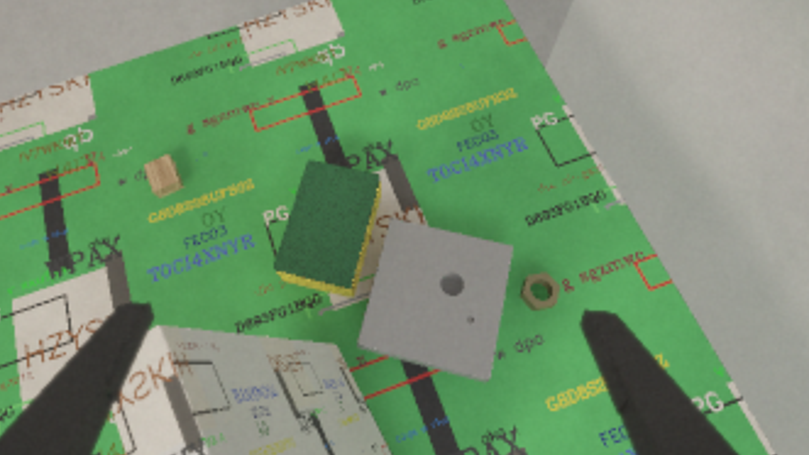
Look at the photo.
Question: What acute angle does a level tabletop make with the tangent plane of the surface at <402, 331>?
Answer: 0°

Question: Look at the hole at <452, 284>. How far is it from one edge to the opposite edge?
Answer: 2 cm

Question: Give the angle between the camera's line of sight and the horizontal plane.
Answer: 71°

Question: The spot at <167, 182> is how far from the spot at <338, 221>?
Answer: 16 cm

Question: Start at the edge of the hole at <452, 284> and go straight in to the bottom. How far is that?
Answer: 1 cm

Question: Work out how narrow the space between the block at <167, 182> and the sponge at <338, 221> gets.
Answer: 11 cm

